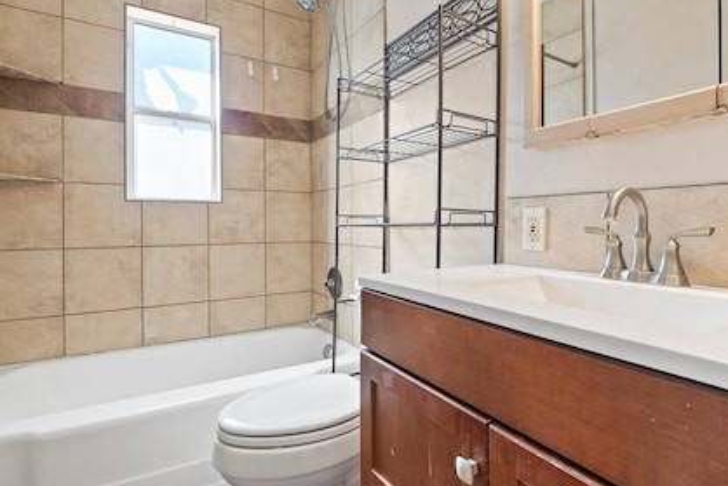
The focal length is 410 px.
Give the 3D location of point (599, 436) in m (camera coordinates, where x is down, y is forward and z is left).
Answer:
(0.21, 0.44, -0.26)

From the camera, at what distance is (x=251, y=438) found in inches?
43.7

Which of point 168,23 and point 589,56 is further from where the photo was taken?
point 168,23

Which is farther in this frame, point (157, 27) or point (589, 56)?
point (157, 27)

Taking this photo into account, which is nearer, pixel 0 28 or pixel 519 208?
pixel 519 208

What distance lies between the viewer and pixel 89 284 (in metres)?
2.06

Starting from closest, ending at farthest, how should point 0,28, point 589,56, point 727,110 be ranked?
point 727,110
point 589,56
point 0,28

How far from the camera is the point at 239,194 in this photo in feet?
7.74

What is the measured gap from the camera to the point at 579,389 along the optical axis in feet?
1.52

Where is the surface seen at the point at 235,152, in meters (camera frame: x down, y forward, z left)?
(-0.53, 2.33, 0.71)

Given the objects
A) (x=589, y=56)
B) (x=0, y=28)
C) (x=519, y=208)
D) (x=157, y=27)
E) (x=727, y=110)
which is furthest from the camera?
(x=157, y=27)

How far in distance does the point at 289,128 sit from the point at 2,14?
133 cm

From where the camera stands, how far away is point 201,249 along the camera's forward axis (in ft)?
7.48

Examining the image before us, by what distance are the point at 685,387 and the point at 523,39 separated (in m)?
0.98

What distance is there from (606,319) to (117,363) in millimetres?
2215

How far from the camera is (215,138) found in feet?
7.53

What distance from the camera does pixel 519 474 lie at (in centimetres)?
54

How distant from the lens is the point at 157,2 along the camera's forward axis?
208 cm

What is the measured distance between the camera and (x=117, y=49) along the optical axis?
2034 mm

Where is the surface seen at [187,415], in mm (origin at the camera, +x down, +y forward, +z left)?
(592, 1508, 605)

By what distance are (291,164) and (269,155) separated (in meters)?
0.15

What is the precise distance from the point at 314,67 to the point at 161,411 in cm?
197

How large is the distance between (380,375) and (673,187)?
2.26ft
